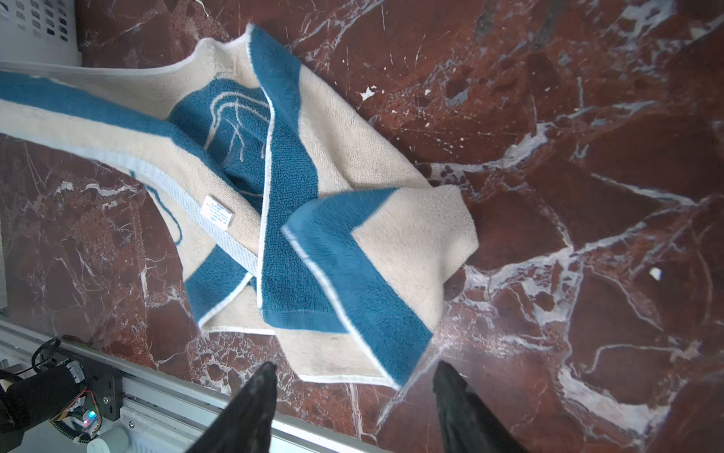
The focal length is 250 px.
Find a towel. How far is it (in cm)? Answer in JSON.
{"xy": [320, 241], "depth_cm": 19.1}
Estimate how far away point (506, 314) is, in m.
0.202
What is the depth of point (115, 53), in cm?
33.4
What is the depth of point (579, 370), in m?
0.188
